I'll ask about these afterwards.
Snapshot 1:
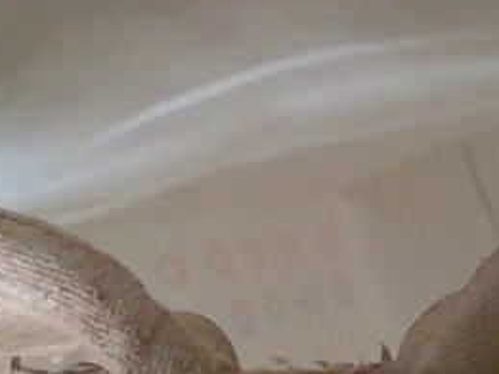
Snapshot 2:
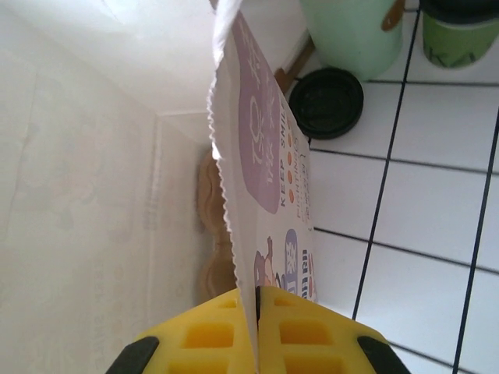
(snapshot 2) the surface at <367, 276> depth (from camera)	13.7 inches
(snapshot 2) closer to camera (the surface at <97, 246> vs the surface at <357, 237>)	the surface at <97, 246>
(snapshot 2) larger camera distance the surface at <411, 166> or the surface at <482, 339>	the surface at <411, 166>
